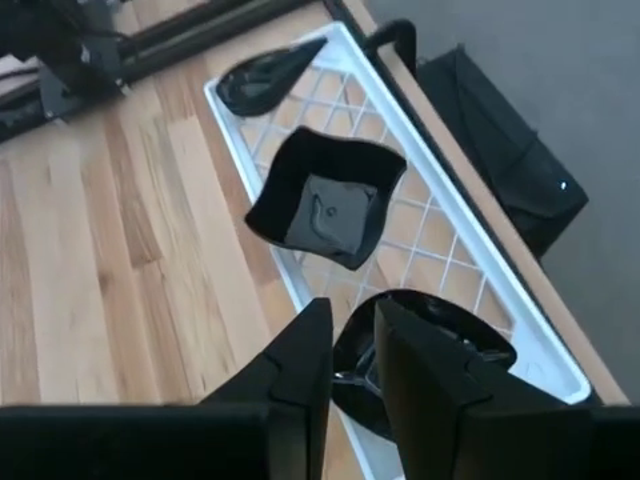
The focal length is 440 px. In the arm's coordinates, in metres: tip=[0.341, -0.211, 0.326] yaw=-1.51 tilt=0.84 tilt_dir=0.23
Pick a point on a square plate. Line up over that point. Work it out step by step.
Square plate: pixel (326, 202)
Spot straight below the gripper: (388, 422)
Error right in the picture ≈ -0.032 m
Error up in the picture ≈ 0.139 m
Picture right, in the arm's axes = (cos(yaw), sin(yaw)) = (cos(-1.51), sin(-1.51)) = (0.061, -0.998)
Picture up, in the arm's axes = (-sin(yaw), cos(yaw)) = (0.998, 0.061)
Move = error right × picture right + error up × picture up = -0.032 × (0.061, -0.998) + 0.139 × (0.998, 0.061) = (0.137, 0.040) m
New position = tip + move = (0.341, -0.211) + (0.137, 0.040) = (0.478, -0.171) m
Length of the move = √(0.137² + 0.040²) = 0.143 m
Already lined up (within 0.02 m)? 0.143 ≥ 0.02, so no
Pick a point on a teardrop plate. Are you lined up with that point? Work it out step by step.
Teardrop plate: pixel (266, 78)
Spot straight below the gripper: (388, 422)
Error right in the picture ≈ -0.079 m
Error up in the picture ≈ 0.254 m
Picture right, in the arm's axes = (cos(yaw), sin(yaw)) = (cos(-1.51), sin(-1.51)) = (0.061, -0.998)
Picture up, in the arm's axes = (-sin(yaw), cos(yaw)) = (0.998, 0.061)
Move = error right × picture right + error up × picture up = -0.079 × (0.061, -0.998) + 0.254 × (0.998, 0.061) = (0.249, 0.094) m
New position = tip + move = (0.341, -0.211) + (0.249, 0.094) = (0.590, -0.117) m
Length of the move = √(0.249² + 0.094²) = 0.266 m
Lined up (within 0.02 m)? 0.266 ≥ 0.02, so no
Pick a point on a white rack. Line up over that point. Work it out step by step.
White rack: pixel (446, 254)
Spot straight below the gripper: (388, 422)
Error right in the picture ≈ 0.051 m
Error up in the picture ≈ 0.099 m
Picture right, in the arm's axes = (cos(yaw), sin(yaw)) = (cos(-1.51), sin(-1.51)) = (0.061, -0.998)
Picture up, in the arm's axes = (-sin(yaw), cos(yaw)) = (0.998, 0.061)
Move = error right × picture right + error up × picture up = 0.051 × (0.061, -0.998) + 0.099 × (0.998, 0.061) = (0.102, -0.045) m
New position = tip + move = (0.341, -0.211) + (0.102, -0.045) = (0.443, -0.256) m
Length of the move = √(0.102² + (-0.045)²) = 0.111 m
Already lined up (within 0.02 m)? 0.111 ≥ 0.02, so no
